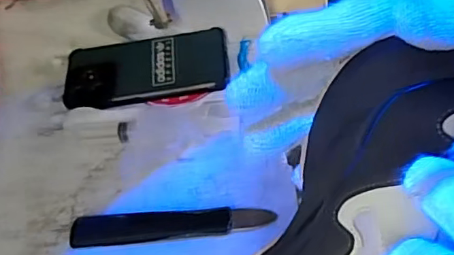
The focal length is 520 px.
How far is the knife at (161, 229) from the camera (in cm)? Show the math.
Opposite edges: (70, 233), (276, 217)
Real span parallel to the image plane ≈ 17.4 cm
Span in pixels = √((276 − 70)² + (233 − 217)²) = 207 px
Depth = focal length × real span / span in pixels = 520 × 17.4 / 207 = 43.7 cm
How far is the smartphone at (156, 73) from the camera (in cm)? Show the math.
Opposite edges: (64, 82), (228, 58)
Real span parallel to the image plane ≈ 17.3 cm
Span in pixels = √((228 − 64)² + (82 − 58)²) = 166 px
Depth = focal length × real span / span in pixels = 520 × 17.3 / 166 = 54.2 cm
